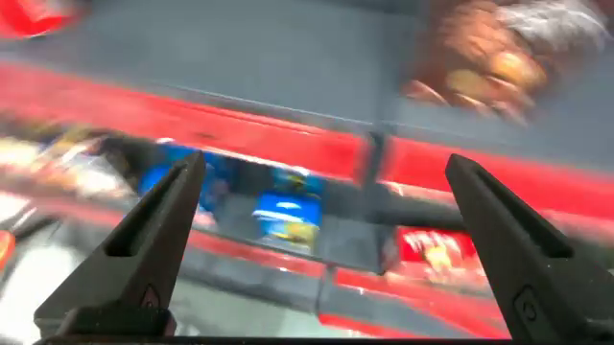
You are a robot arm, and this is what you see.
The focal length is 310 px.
1. How far away from the viewer does the spot at (365, 208) sit?
613 mm.
2. Find which of the spot at (357, 87) and the spot at (185, 217) lies farther from the camera.
The spot at (357, 87).
3. how much deeper in the frame is the spot at (420, 284) than the spot at (60, 16)
269 mm.
4. Find the depth of the spot at (92, 111).
265 mm.
5. How far away from the viewer does the spot at (599, 195) sit?
211 mm.
